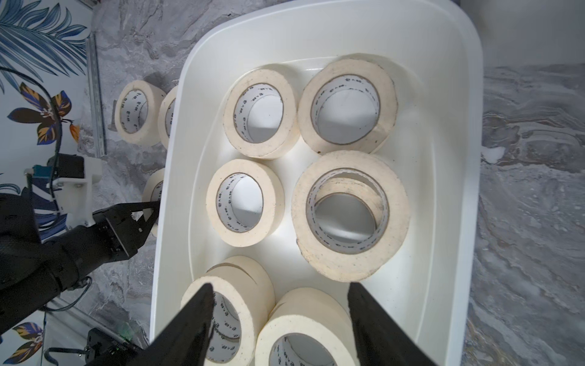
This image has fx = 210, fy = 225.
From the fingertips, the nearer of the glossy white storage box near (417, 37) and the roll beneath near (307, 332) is the roll beneath.
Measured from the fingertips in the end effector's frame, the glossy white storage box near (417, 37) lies 13.5 cm right, 11.5 cm up and 18.4 cm forward.
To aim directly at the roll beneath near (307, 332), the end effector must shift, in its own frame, down.
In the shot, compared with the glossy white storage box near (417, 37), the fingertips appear lower.
